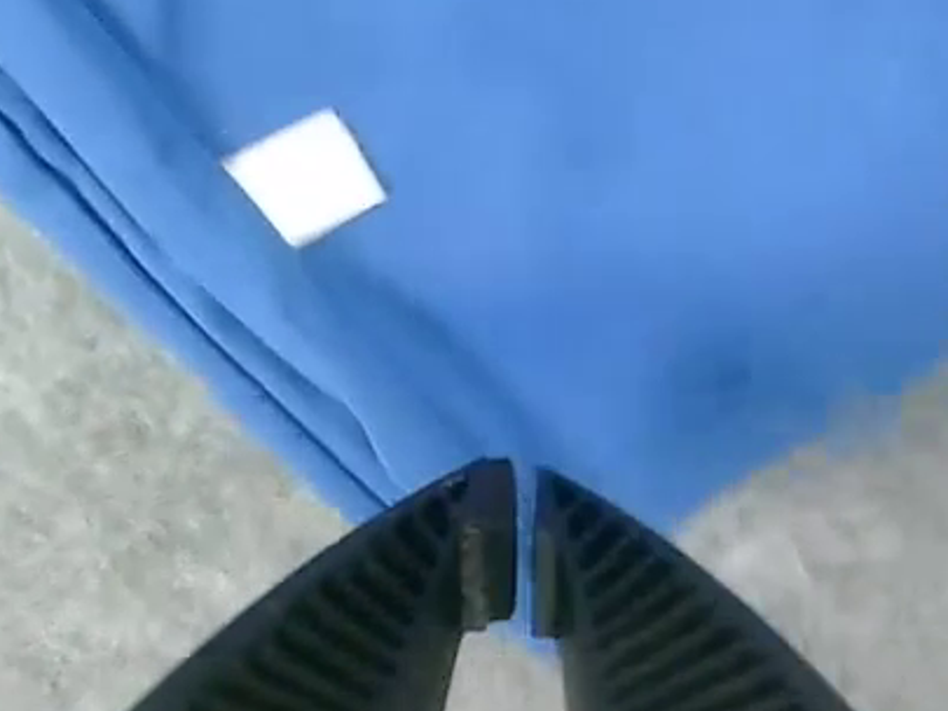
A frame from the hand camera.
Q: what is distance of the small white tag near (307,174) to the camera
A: 16.2 cm
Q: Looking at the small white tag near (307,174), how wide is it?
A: 1.8 cm
